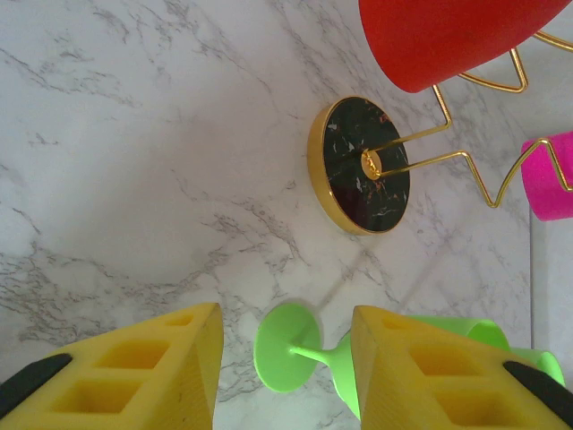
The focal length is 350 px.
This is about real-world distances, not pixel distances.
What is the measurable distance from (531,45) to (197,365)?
76.9cm

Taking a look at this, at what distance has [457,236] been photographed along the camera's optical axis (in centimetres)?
53.5

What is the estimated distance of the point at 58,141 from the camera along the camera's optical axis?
218 mm

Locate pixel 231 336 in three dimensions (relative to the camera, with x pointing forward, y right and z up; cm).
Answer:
(27.6, -4.2, -9.7)

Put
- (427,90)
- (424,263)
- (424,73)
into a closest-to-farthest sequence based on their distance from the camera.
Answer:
1. (424,73)
2. (424,263)
3. (427,90)

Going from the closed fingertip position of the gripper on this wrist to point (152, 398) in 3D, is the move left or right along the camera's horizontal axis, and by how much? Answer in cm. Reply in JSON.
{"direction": "left", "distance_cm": 2.1}

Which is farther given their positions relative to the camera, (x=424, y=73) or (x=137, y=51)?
(x=137, y=51)

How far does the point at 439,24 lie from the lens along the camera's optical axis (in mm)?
175

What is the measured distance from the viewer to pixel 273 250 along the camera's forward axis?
1.026 feet

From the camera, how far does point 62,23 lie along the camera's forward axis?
22.8cm

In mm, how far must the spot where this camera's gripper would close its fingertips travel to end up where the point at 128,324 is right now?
176

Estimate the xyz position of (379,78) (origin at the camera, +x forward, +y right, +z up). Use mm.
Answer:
(455, 122, 176)

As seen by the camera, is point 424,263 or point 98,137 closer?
point 98,137

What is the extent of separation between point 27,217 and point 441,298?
18.77 inches

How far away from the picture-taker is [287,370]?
303mm

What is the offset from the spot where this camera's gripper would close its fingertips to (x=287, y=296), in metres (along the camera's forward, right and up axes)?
(0.221, 0.001, -0.045)

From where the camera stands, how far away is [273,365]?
0.29 m

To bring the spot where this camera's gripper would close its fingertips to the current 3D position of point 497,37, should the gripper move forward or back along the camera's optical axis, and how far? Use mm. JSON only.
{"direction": "forward", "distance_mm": 78}

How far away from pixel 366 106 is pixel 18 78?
31.6 cm

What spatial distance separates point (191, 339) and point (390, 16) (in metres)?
0.19

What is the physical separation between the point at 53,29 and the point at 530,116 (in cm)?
87.8

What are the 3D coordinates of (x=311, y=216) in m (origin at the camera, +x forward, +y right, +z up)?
(0.347, 0.025, -0.003)

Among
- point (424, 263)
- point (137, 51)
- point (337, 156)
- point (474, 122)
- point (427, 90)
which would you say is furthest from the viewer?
point (474, 122)

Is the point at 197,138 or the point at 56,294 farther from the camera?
the point at 197,138

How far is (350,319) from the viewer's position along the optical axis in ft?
1.19

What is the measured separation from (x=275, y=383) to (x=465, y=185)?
0.46m

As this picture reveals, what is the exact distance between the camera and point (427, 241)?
47.9cm
